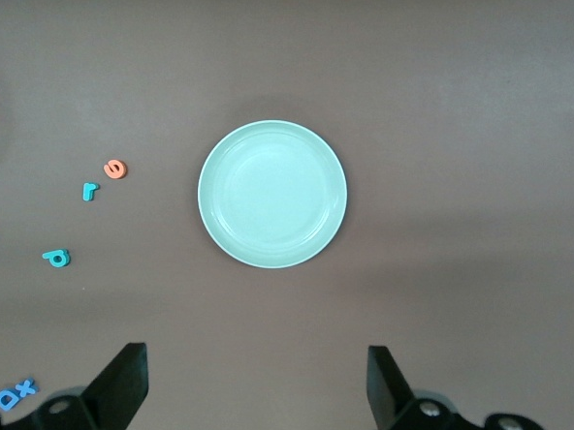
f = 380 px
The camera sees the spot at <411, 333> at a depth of 558 mm.
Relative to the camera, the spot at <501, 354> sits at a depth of 564 mm.
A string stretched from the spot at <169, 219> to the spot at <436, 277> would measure 395 mm.
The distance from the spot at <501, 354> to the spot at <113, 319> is 586 mm.
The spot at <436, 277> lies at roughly 545 mm from the camera.
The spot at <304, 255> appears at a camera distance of 519 mm.
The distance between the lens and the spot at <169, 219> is 530 mm.
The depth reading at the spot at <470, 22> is 494 mm.
